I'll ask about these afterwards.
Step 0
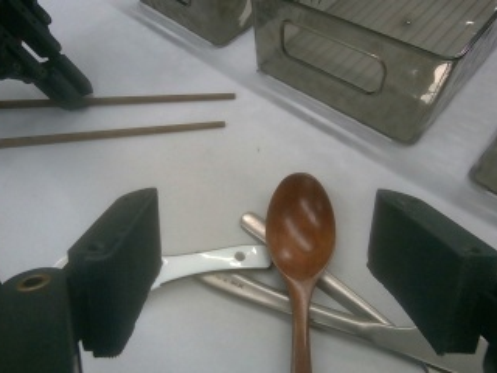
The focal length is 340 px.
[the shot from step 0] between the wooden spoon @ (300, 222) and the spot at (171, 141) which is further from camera Farther: the spot at (171, 141)
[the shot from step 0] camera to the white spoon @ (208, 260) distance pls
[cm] Somewhere near 20.1 centimetres.
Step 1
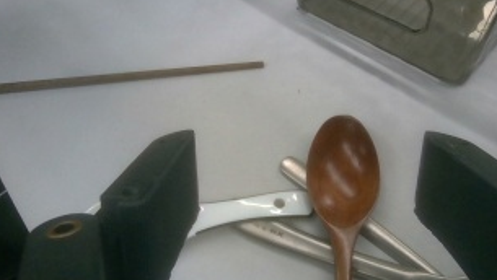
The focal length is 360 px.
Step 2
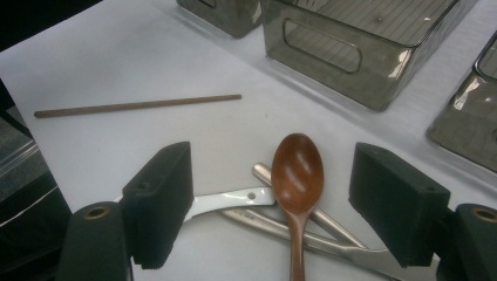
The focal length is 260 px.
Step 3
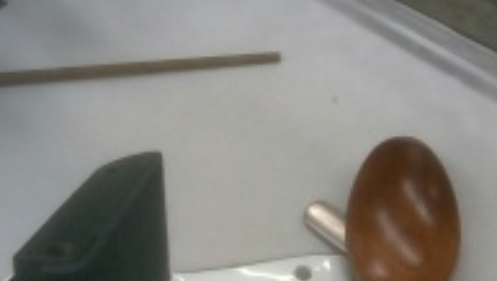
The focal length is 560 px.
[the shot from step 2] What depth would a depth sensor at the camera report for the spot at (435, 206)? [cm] I'd say 6.7 centimetres.
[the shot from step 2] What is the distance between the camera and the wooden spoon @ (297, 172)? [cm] About 19.6 centimetres.
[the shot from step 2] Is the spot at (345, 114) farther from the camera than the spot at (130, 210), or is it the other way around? The farther one is the spot at (345, 114).
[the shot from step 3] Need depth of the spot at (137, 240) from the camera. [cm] That's 8.6 centimetres.
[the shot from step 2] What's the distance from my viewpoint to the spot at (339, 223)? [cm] Looks like 19.5 centimetres.
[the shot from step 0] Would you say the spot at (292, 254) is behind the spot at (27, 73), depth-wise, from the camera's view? No.
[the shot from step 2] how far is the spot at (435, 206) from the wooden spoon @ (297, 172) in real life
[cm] They're about 13.0 centimetres apart.
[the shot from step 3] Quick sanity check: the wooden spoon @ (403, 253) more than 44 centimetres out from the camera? No.
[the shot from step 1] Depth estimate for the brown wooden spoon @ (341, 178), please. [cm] 19.2 centimetres.
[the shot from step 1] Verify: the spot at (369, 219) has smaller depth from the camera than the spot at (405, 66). Yes.
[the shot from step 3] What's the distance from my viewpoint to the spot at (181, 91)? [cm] I'd estimate 28.2 centimetres.
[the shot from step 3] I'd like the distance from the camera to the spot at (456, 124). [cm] 24.0 centimetres or so.
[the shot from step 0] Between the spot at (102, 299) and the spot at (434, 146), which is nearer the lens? The spot at (102, 299) is the nearer one.
